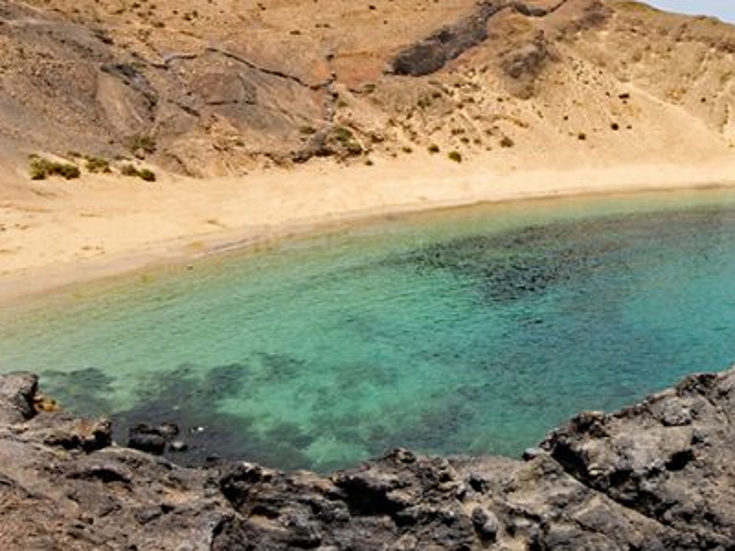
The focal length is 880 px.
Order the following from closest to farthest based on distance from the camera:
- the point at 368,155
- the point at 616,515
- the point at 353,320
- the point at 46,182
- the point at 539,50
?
the point at 616,515 < the point at 353,320 < the point at 46,182 < the point at 368,155 < the point at 539,50

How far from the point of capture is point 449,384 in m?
21.9

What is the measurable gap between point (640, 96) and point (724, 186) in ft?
53.0

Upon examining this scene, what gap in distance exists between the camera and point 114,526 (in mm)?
13623

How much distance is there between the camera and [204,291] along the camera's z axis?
32695 millimetres

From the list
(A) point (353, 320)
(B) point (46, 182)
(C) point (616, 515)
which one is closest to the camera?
(C) point (616, 515)

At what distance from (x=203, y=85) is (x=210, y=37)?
8.61 m

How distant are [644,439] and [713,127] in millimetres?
58712

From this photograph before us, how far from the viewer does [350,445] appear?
19.1 metres

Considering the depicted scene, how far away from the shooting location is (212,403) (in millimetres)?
22396

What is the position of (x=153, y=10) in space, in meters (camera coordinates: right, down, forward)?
(-15.71, -20.31, 69.39)

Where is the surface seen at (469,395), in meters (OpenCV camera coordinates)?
(2.50, 2.81, 21.08)

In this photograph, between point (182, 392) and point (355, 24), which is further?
point (355, 24)

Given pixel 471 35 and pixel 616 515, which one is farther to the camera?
pixel 471 35

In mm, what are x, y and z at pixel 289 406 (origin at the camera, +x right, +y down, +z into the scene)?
(-1641, 2987, 21702)

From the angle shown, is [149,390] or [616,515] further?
[149,390]

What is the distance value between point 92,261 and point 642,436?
89.0 feet

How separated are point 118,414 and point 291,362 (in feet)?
15.0

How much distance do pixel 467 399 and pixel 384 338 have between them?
5737 millimetres

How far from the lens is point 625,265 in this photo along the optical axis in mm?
33275

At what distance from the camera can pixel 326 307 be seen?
29.9 meters

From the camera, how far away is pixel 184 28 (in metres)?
66.7

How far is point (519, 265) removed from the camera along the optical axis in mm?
34621
